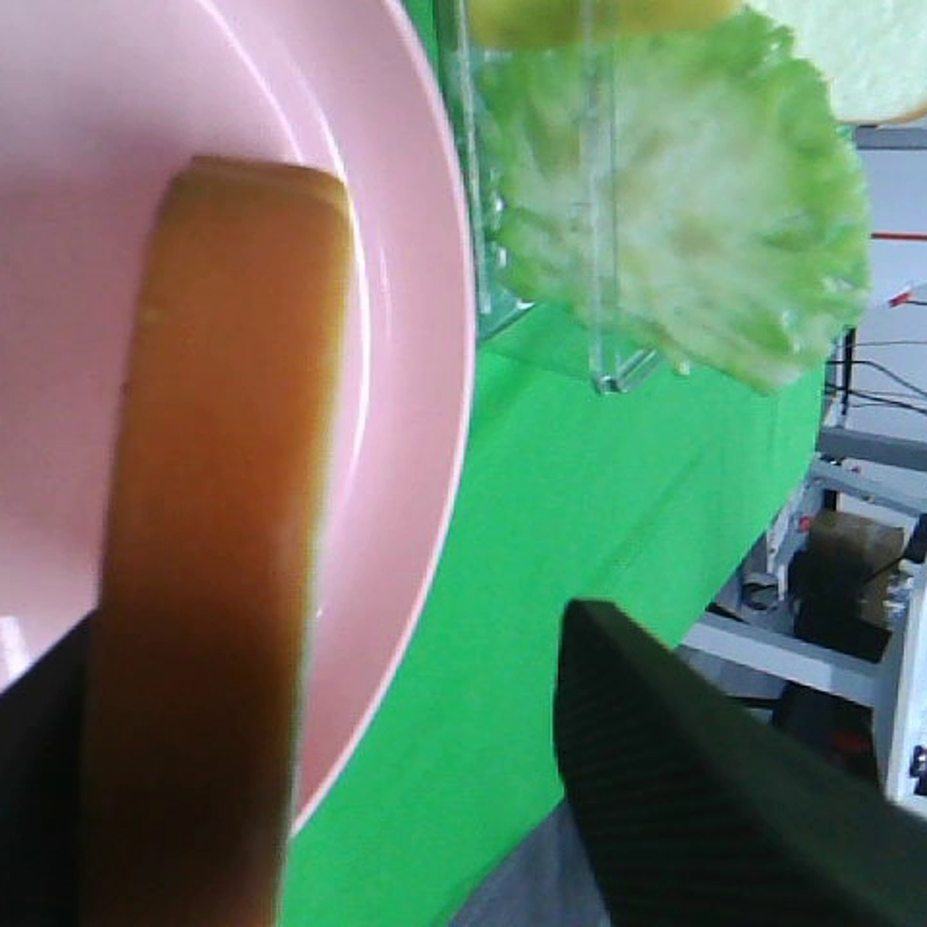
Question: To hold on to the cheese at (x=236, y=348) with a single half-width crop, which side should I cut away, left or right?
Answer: right

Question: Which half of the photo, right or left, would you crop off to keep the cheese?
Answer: right

